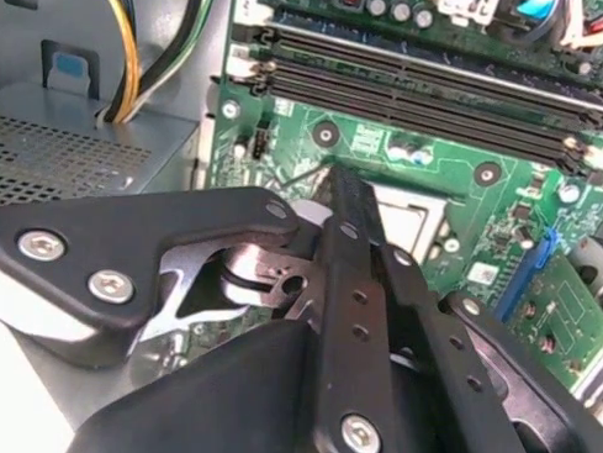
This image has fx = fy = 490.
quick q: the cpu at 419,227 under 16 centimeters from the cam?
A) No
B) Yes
A)
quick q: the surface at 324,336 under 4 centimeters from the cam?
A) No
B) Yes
A)
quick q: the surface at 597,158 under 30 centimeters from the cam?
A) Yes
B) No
A)
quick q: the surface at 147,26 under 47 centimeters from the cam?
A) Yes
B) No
A)
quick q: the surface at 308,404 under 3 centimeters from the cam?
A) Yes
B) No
B)
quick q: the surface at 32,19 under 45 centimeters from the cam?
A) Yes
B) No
A)
